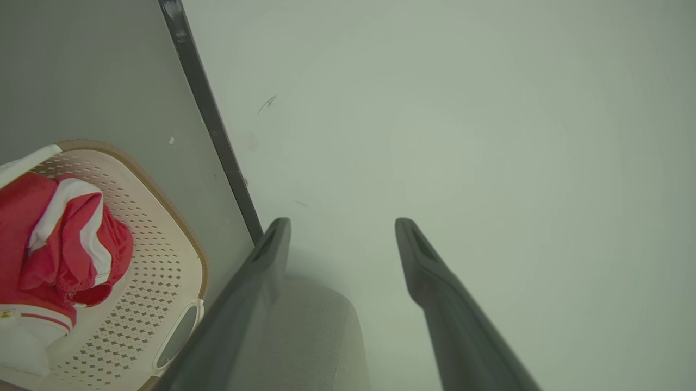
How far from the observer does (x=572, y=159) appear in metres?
0.492

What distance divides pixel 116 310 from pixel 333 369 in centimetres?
40.3

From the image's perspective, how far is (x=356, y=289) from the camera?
0.837 meters

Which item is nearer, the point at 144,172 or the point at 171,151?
the point at 144,172

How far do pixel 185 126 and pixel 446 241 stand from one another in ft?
2.128

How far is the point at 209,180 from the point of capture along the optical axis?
61.8cm

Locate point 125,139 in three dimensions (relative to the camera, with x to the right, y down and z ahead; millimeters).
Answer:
(-364, -79, 423)

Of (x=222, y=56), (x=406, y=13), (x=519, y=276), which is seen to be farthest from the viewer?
(x=519, y=276)

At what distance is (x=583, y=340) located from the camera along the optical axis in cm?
73.0

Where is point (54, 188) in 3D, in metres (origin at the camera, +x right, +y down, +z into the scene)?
(-0.300, 0.001, 0.255)

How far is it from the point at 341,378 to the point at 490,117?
1.959ft

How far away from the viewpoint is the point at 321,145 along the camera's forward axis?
0.597 metres

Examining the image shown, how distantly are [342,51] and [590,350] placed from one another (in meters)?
1.079

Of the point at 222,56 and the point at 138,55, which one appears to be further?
the point at 222,56

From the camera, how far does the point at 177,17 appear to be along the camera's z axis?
0.500 m

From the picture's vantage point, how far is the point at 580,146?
0.476 metres

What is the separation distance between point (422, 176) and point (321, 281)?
0.492 meters

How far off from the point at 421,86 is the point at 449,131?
104mm

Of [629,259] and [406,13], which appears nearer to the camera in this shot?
[406,13]

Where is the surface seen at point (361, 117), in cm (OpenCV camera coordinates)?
(2.8, -14.3, 54.2)

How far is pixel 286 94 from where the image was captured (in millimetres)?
551

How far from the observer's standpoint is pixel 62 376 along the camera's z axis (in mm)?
296

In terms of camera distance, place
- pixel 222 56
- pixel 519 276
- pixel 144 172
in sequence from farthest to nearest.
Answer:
pixel 519 276 → pixel 222 56 → pixel 144 172
